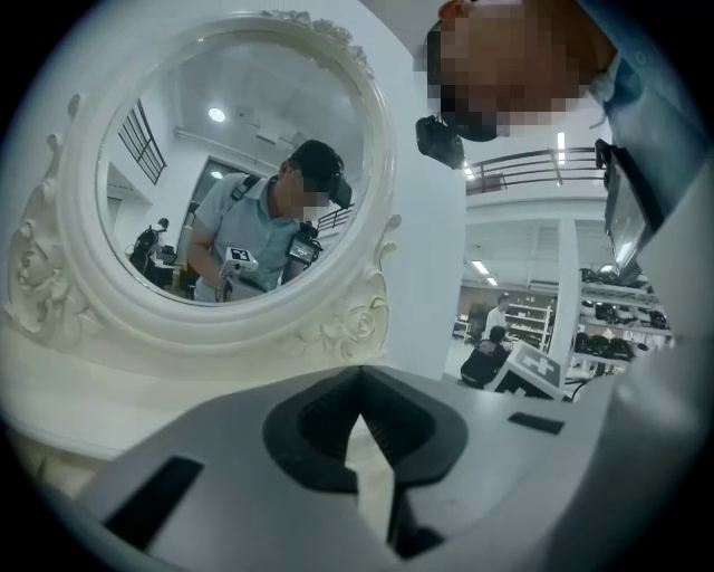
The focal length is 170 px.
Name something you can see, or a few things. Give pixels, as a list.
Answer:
- oval white mirror [234, 190]

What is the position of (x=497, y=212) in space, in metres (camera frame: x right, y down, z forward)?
(2.119, -1.079, 2.018)

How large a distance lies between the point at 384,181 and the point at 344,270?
0.209 m

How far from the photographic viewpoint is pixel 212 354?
0.502 feet

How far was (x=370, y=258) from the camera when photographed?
300 mm

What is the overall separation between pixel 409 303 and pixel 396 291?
0.249 ft

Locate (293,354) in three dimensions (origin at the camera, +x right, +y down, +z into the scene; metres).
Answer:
(-0.096, 0.107, 0.231)

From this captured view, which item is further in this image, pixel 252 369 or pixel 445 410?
pixel 252 369

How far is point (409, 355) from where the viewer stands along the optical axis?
47.9 centimetres

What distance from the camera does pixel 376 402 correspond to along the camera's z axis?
0.280 ft

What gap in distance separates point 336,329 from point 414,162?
491mm

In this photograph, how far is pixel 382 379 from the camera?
86mm

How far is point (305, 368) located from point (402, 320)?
27.4cm

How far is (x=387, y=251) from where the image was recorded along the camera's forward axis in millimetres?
330

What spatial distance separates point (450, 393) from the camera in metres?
0.064

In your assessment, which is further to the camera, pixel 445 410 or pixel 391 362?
pixel 391 362

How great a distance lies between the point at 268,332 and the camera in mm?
194

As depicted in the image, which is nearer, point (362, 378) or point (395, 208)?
point (362, 378)
